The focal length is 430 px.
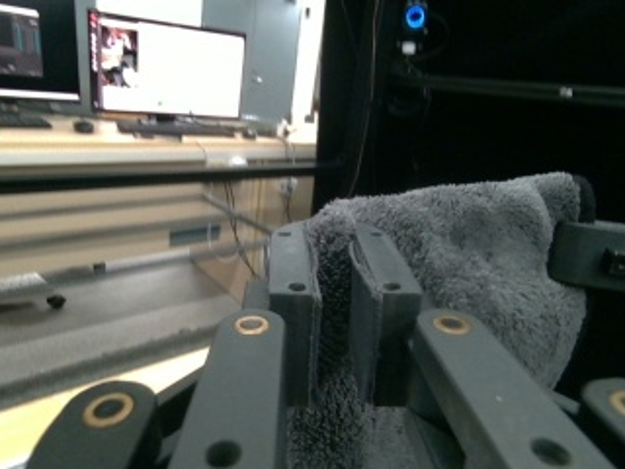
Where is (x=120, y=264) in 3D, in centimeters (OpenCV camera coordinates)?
(-97.4, 15.3, 207.9)

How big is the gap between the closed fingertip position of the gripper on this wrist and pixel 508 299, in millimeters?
84

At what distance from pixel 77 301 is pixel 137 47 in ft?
3.504

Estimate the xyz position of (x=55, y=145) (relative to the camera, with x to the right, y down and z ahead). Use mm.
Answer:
(-759, -263, 1197)

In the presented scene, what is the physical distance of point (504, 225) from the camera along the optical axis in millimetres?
163

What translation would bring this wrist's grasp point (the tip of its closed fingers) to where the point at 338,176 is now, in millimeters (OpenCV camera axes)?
(93, -221, 1473)

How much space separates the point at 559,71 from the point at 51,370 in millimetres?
1785

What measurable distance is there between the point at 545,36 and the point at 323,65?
64.4 centimetres

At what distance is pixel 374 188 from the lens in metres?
1.647

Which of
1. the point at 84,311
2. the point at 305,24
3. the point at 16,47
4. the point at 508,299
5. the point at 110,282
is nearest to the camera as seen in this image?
the point at 508,299

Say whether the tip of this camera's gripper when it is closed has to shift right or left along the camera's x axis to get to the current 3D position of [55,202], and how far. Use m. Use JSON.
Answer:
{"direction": "left", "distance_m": 0.808}

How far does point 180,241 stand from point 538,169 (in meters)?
1.235

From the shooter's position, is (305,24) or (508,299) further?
(305,24)

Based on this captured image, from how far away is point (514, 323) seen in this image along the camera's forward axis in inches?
6.25

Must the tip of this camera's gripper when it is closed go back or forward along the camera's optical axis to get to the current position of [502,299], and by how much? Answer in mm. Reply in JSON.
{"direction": "forward", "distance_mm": 42}

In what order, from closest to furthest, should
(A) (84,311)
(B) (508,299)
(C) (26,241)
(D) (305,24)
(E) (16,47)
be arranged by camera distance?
(B) (508,299), (C) (26,241), (E) (16,47), (A) (84,311), (D) (305,24)

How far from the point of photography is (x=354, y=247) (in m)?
0.100

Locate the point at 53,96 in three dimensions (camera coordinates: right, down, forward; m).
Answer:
(-0.951, -0.507, 1.488)

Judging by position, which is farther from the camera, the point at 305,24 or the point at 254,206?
the point at 305,24

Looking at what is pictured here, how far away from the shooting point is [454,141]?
147.7 centimetres

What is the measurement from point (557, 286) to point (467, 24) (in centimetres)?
143.1

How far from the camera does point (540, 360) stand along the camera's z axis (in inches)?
6.55

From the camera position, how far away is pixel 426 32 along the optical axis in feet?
4.774

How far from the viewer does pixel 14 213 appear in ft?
3.962

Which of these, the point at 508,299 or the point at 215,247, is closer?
the point at 508,299

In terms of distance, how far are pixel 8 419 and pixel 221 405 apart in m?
0.524

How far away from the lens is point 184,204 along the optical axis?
1.575m
